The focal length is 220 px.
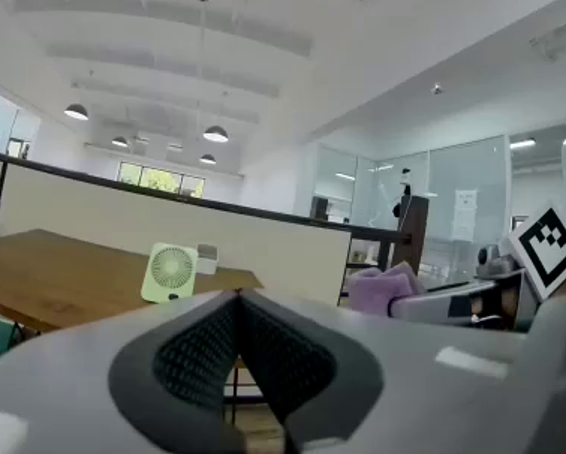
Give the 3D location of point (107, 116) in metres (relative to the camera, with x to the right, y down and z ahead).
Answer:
(-4.691, -2.857, 4.413)

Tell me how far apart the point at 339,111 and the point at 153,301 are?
108.98 inches

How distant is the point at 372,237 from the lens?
1397 millimetres

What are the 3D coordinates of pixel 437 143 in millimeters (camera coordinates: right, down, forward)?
(2556, -1225, 3239)

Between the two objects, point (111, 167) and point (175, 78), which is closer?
point (175, 78)

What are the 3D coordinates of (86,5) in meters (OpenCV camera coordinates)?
(-2.966, -3.370, 1.580)

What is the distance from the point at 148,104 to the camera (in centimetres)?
437.2

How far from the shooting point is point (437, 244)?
330.6 cm

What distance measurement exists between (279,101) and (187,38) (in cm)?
239.3

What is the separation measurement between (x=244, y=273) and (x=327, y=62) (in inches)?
128.81

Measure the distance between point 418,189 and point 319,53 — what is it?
9.231 feet

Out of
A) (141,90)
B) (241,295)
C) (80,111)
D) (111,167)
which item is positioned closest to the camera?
(241,295)

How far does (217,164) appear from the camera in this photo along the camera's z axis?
583.6cm

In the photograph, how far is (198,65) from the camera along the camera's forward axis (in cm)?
339.8

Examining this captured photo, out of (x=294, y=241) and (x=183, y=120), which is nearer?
(x=294, y=241)

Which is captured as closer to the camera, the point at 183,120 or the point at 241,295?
the point at 241,295

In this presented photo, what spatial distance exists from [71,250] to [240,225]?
70.2 centimetres

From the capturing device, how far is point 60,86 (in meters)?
2.999

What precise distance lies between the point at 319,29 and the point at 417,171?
9.442 feet

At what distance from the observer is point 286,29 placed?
2.726 meters

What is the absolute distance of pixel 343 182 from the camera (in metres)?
4.570

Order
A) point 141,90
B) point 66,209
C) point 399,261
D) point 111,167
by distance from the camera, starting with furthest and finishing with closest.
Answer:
point 111,167
point 141,90
point 399,261
point 66,209

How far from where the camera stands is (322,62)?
115.11 inches
